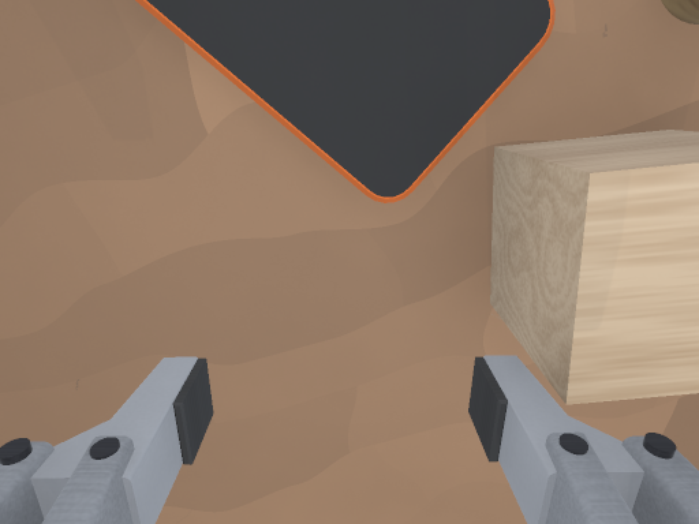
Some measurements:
From the lens, the cube @ (601, 261) is about eight centimetres away.
From the lens, the spot at pixel (62, 295) is about fourteen centimetres away.
From the lens, the spot at pixel (597, 8) is about eleven centimetres away.
From the lens, the spot at pixel (418, 14) is about eleven centimetres away.
From the lens, the spot at pixel (156, 328) is about fifteen centimetres away.
From the lens, the spot at pixel (184, 228) is about thirteen centimetres away.
Measured point to point, the cube @ (601, 261) and the spot at pixel (184, 228) are eleven centimetres apart.
